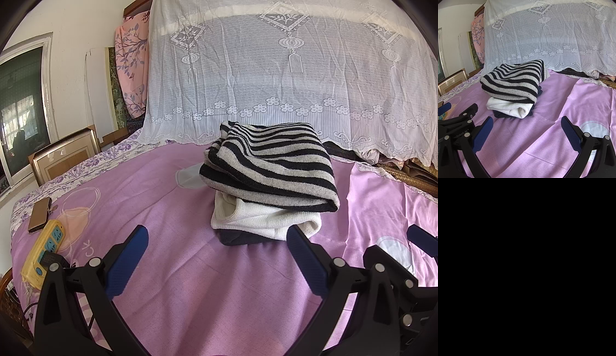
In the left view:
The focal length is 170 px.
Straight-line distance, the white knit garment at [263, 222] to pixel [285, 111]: 52.6 centimeters.
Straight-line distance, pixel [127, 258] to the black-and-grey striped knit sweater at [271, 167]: 20.1 centimeters.
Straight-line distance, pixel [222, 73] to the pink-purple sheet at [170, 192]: 53.2 centimeters.
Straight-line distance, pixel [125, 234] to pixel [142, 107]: 115.2 centimeters.
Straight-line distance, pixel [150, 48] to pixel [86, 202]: 83.5 centimeters.
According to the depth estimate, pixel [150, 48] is 65.6 centimeters from the camera.
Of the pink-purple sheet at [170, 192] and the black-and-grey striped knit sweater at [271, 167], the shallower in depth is the black-and-grey striped knit sweater.
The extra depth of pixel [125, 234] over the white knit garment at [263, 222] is 6.2 centimeters.
